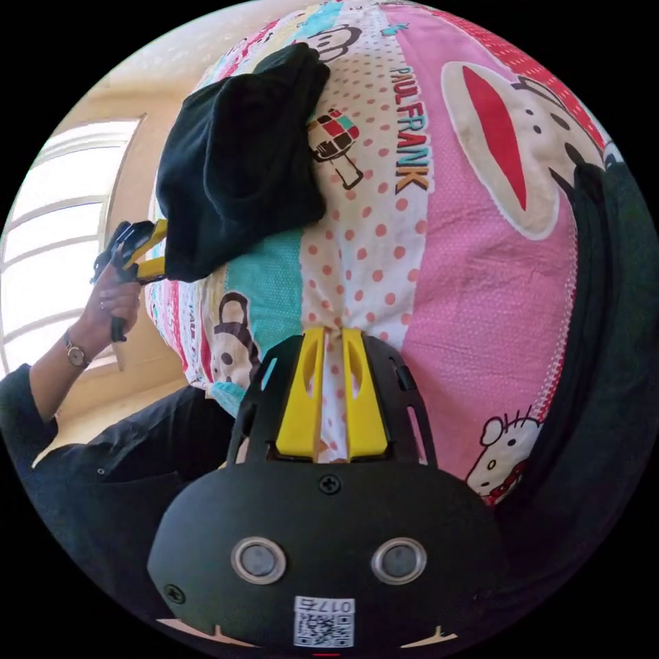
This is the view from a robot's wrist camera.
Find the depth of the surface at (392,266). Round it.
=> roughly 10 centimetres
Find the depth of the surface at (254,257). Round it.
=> roughly 16 centimetres
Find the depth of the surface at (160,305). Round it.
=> roughly 42 centimetres
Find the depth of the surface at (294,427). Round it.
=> roughly 7 centimetres
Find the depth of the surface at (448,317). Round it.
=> roughly 9 centimetres
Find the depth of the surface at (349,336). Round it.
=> roughly 11 centimetres
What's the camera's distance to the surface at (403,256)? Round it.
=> roughly 10 centimetres
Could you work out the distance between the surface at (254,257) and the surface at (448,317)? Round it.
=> roughly 16 centimetres
